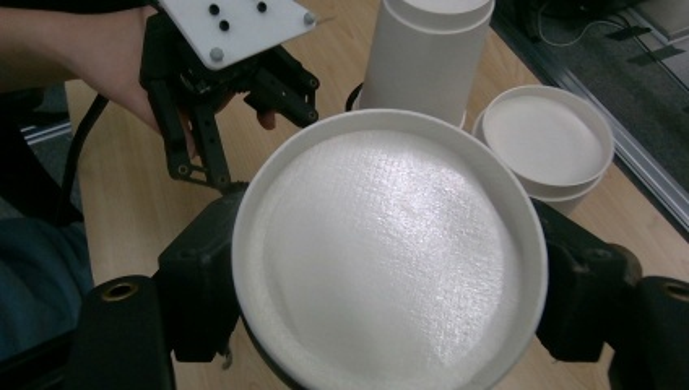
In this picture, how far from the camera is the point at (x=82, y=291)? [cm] Around 36.1 cm.
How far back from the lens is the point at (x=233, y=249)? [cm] Around 7.1 cm.
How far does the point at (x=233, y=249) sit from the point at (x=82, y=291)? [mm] Around 392 mm.
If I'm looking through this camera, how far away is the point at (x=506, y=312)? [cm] Around 7.1 cm.
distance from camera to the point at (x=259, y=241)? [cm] Around 7.6 cm.
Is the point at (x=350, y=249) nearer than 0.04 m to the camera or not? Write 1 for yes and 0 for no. 0
